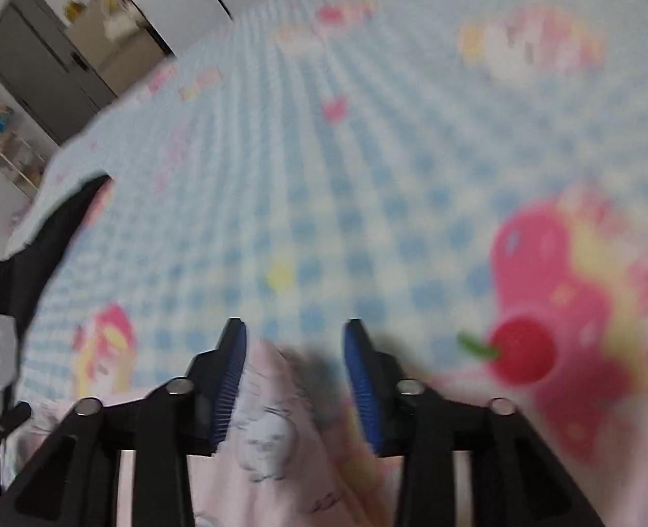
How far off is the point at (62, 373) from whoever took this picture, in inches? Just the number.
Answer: 9.0
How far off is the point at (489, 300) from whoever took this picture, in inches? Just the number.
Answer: 5.0
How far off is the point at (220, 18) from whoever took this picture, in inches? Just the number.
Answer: 48.0
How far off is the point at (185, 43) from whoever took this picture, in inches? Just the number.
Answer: 50.6
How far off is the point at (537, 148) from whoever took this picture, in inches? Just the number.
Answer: 5.8
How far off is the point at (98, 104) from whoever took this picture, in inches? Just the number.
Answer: 70.5
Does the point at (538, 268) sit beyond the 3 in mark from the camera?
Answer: yes
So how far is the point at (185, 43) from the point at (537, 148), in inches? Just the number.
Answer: 71.8
